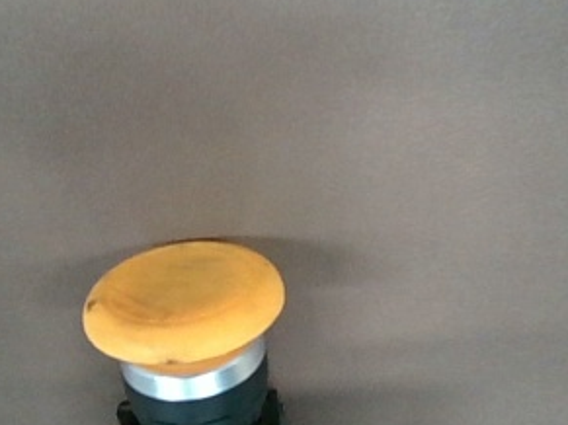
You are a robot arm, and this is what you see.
- true distance point column 360, row 172 to point column 303, row 320 (cm): 3.6
- d(point column 426, row 49, point column 324, row 232) (cm): 4.2
- farther of point column 121, row 346 and point column 360, row 172: point column 360, row 172
- distance camera to point column 116, row 289 (cm): 14.3
- point column 303, row 320 range from camera (cm): 16.9
